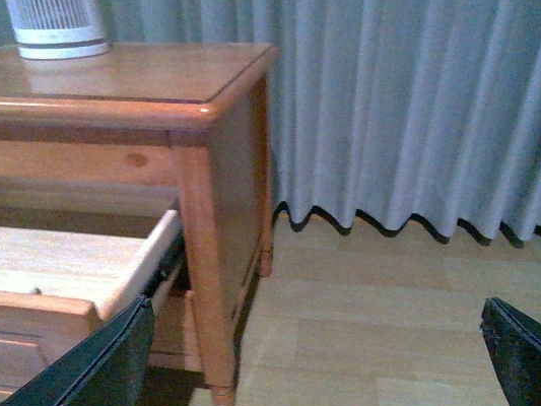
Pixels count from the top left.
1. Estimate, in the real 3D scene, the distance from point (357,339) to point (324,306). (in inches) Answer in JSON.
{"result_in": 4.3}
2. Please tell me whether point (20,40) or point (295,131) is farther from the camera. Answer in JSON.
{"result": "point (295,131)"}
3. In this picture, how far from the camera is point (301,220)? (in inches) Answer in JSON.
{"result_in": 43.6}
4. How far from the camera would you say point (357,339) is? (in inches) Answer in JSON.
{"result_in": 30.5}
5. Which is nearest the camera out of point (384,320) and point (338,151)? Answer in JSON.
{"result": "point (384,320)"}
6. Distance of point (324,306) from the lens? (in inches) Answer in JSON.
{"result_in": 33.8}
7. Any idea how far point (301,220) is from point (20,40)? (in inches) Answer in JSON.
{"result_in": 28.8}
